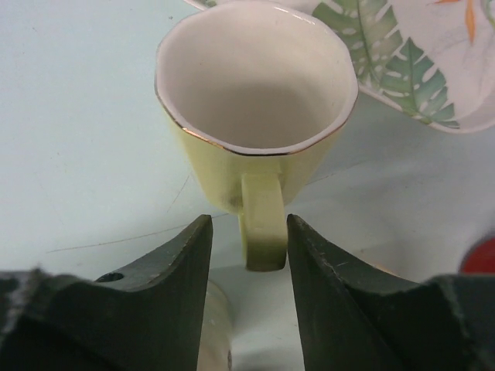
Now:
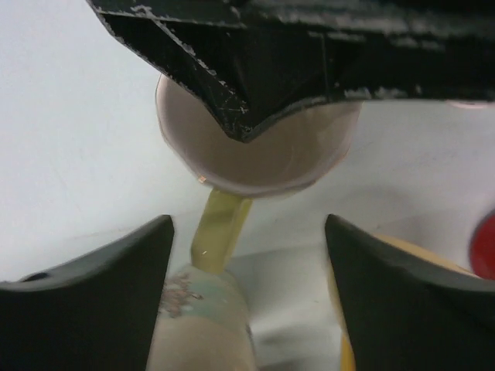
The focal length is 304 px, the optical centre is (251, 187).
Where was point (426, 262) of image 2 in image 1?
on the gripper
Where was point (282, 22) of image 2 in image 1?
moved
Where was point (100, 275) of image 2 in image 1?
on the gripper
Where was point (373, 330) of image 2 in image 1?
on the gripper
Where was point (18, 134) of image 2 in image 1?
out of view
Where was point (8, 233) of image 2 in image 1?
out of view
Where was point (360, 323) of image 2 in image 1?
on the gripper
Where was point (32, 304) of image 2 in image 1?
on the gripper
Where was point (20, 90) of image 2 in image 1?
out of view
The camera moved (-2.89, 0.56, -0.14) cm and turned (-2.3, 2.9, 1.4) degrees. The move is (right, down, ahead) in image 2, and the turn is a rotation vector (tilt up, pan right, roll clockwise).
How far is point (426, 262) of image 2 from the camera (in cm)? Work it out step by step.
In image 1: it moves with the camera, so can't triangulate
Depth by eye ≈ 8.9 cm
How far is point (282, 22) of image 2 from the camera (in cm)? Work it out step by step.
In image 1: it moved, so can't triangulate
Depth by eye ≈ 5.0 cm
